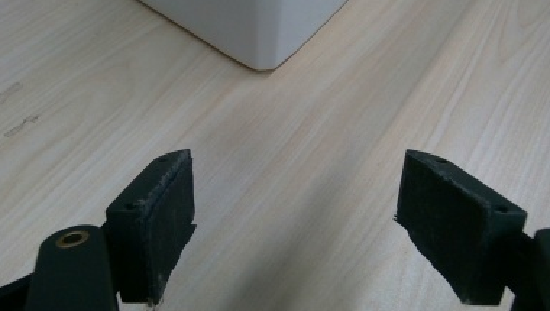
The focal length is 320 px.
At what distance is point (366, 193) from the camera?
160mm

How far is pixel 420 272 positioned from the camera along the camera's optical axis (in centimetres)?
14.5

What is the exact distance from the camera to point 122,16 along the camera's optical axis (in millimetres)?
203

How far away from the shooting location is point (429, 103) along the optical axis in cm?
18.4

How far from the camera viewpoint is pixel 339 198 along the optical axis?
0.158 meters

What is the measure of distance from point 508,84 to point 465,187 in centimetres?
16.3

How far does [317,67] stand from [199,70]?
0.236 ft

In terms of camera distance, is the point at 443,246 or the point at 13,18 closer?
the point at 443,246

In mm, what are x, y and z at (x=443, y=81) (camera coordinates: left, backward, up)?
(-103, -191, 45)

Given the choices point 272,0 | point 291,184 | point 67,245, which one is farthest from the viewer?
point 291,184

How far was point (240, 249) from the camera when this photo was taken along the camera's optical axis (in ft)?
0.477

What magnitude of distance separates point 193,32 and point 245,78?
4.4 centimetres

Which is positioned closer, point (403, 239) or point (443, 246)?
point (443, 246)

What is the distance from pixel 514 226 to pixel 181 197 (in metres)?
0.080

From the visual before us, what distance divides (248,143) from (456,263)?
0.113m

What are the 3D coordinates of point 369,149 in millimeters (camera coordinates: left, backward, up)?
(-51, -170, 3)

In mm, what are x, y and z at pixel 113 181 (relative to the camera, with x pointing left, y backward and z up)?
(81, -156, -13)

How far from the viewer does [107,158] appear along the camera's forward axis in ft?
0.529

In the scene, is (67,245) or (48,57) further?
(48,57)

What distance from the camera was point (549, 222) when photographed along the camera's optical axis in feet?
0.517

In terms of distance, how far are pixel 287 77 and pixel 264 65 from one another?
0.058 feet

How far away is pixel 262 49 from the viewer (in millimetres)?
164

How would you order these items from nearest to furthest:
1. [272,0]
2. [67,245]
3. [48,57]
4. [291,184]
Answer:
[67,245]
[272,0]
[291,184]
[48,57]
